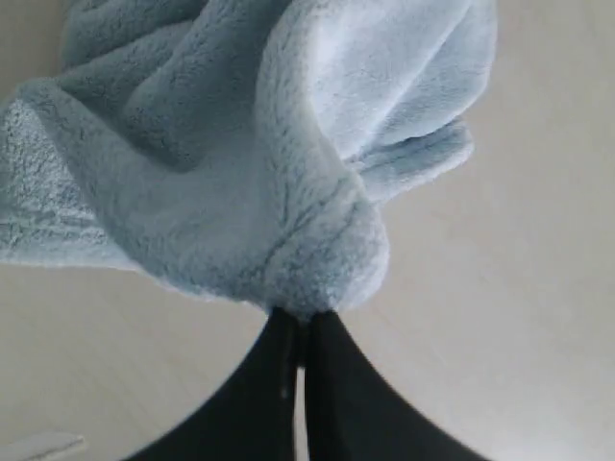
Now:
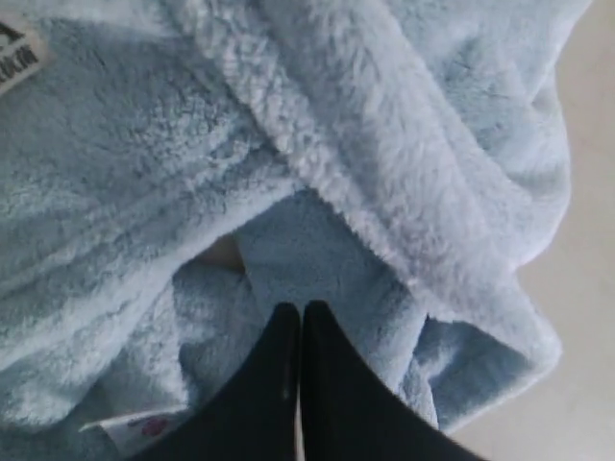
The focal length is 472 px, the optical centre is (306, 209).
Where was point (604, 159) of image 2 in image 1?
[519, 53]
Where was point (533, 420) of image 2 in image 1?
[419, 240]
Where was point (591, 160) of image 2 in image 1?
[509, 51]
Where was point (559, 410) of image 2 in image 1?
[439, 238]
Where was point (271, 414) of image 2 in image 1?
on the gripper
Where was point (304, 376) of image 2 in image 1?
on the gripper
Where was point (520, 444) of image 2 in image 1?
[405, 255]
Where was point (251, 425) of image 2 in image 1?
on the gripper
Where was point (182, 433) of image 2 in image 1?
on the gripper
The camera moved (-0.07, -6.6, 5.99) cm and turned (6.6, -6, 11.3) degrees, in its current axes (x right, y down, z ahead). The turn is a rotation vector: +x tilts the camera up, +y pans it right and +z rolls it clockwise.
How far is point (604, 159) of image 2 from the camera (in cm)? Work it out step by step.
Match in image 1: (519, 53)
Lens distortion: small
With the camera's turn undone = (519, 53) rotated by (-6.6, 6, -11.3) degrees = (541, 61)
Parallax in y = 61 - 159 = -98 px
Pixels from centre = 61 - 209 = -148 px
Depth = (focal length * move down - pixels from centre * move ahead) / parallax = (472 * (-6.6) - (-148) * 5.99) / (-98) = (-3115.2 - (-886.52)) / (-98) = -2228.68 / (-98) = 22.7 cm
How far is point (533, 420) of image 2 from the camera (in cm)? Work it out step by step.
Match in image 1: (419, 240)
Lens distortion: small
With the camera's turn undone = (419, 240) rotated by (-6.6, 6, -11.3) degrees = (484, 268)
Parallax in y = 268 - 420 = -152 px
Pixels from centre = 268 - 209 = 59 px
Depth = (focal length * move down - pixels from centre * move ahead) / parallax = (472 * (-6.6) - 59 * 5.99) / (-152) = (-3115.2 - 353.41) / (-152) = -3468.61 / (-152) = 22.8 cm
